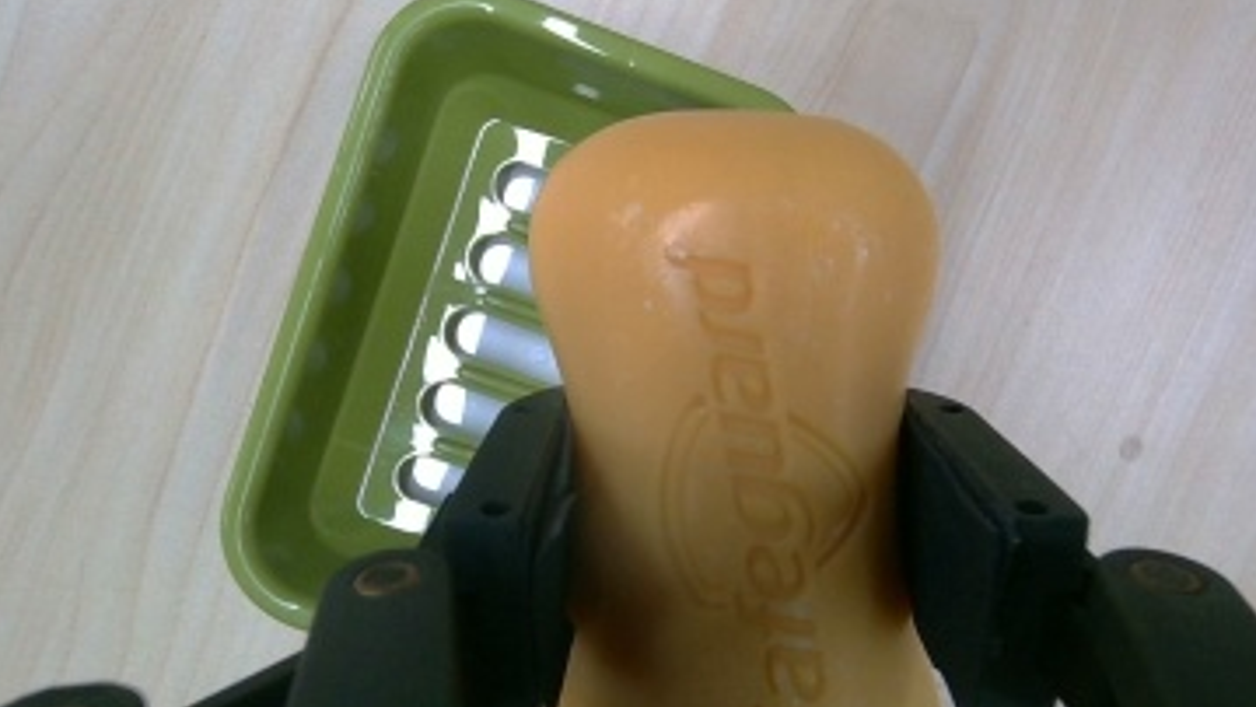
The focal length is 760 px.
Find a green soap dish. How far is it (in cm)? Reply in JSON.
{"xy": [414, 348], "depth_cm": 17.1}
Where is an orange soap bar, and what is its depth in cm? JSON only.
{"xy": [732, 236], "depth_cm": 7.8}
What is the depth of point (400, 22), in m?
0.141
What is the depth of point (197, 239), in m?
0.175
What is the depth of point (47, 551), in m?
0.176
